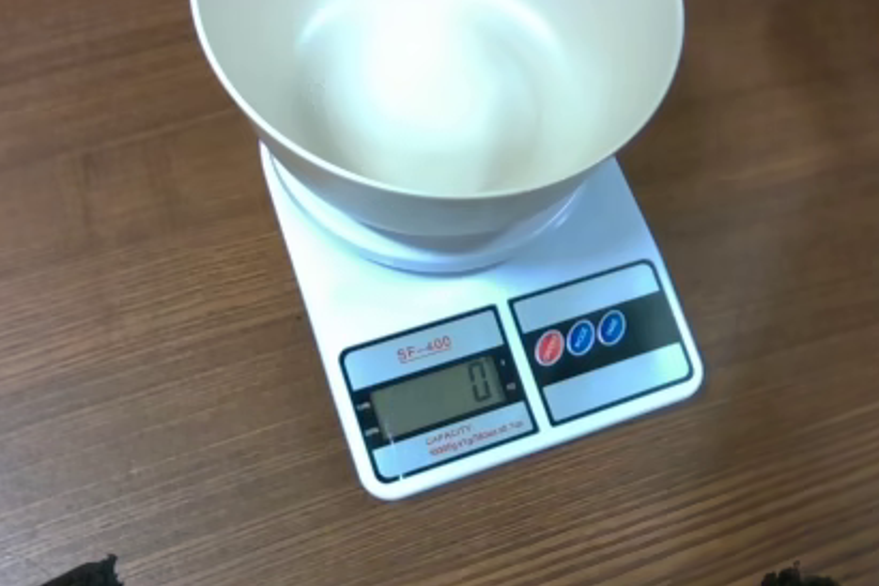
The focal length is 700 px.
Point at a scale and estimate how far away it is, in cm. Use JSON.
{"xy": [507, 341], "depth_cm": 28.6}
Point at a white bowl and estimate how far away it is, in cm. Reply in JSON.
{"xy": [441, 93], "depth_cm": 29.3}
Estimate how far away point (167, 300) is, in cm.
29.8
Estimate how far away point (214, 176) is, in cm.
31.7
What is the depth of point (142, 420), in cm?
28.3
